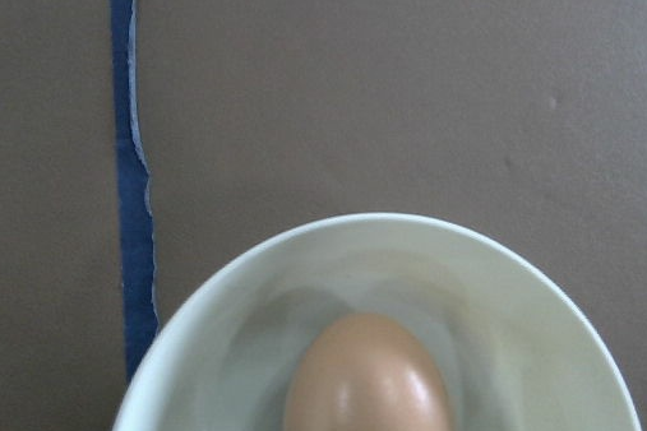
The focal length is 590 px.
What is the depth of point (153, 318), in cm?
17.9
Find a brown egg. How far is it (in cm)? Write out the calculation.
Position in the image: (368, 385)
Opposite edges: (291, 384), (444, 384)
Size in pixels = 444 - 291 = 153 px
Physical size ~ 4.2 cm
Depth = focal length * physical size / size in pixels = 590 * 4.2 / 153 = 16.2 cm
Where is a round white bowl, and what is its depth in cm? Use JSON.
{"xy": [300, 251], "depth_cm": 16.1}
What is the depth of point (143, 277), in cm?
18.0
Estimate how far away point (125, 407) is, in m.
0.134
